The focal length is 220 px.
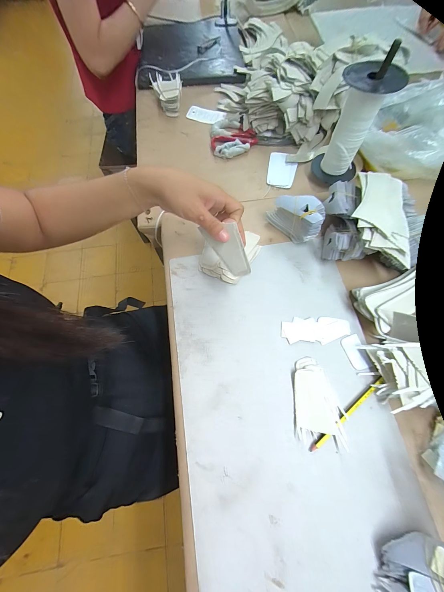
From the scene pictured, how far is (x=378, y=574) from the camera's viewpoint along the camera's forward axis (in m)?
0.27

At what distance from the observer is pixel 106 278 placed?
1.25 m

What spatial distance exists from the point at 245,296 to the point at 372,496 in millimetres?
318

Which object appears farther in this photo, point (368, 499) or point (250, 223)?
point (250, 223)

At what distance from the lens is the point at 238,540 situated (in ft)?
0.91

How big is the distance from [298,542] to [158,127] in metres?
0.86

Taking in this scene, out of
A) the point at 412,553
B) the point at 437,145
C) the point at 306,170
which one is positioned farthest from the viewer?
the point at 306,170

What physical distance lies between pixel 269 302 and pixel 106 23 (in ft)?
2.48

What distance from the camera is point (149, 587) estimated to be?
818 millimetres

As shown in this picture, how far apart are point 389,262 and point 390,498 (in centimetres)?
34.7

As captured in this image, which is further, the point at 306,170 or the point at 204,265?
the point at 306,170

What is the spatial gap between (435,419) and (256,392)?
25.5 cm

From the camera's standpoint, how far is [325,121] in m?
0.55

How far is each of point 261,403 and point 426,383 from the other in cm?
21.8

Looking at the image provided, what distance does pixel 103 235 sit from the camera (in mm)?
1300

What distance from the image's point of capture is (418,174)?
0.45 m

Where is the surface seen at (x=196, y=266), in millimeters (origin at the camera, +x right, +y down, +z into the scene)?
(-47, -55, 412)

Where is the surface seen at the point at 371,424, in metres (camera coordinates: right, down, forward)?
(0.213, 0.182, 0.319)

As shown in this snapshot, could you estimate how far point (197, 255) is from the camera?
41.9 cm

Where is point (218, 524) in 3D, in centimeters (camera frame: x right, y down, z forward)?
(-0.4, 28.9, 28.3)

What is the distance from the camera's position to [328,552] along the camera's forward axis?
0.28 meters

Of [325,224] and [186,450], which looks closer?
[186,450]

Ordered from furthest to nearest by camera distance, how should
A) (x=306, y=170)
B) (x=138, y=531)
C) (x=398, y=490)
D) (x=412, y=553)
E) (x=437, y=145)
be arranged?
(x=138, y=531) → (x=306, y=170) → (x=437, y=145) → (x=398, y=490) → (x=412, y=553)
